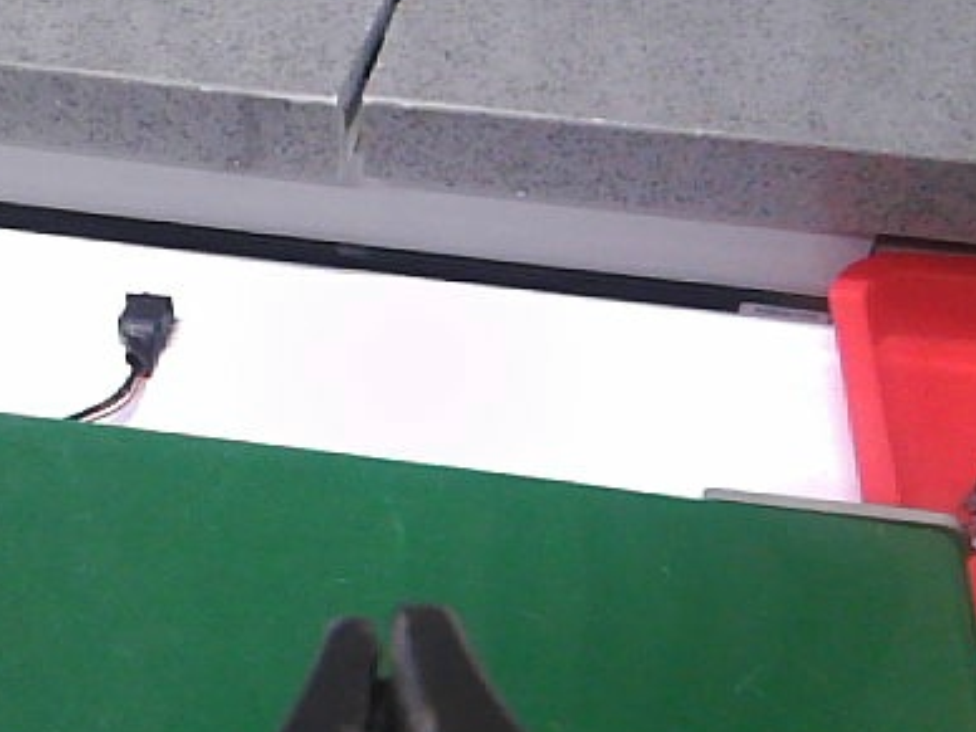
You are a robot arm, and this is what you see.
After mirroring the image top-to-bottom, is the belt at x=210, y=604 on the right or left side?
Left.
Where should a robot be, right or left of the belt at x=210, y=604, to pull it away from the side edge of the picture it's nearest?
Right.
